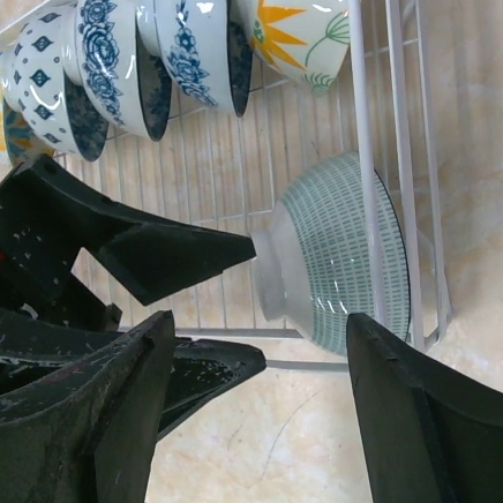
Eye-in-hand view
Input: Which way, and how far, should the hand shift sideways to be centered on the yellow-flower bowl at column 294, row 21?
Output: 15 mm to the right
Input: Question for the scene: gripper goes 200 mm ahead in its facing direction — is the yellow-flower bowl at column 294, row 21 still beyond it?
[a] Yes
[b] No
Output: b
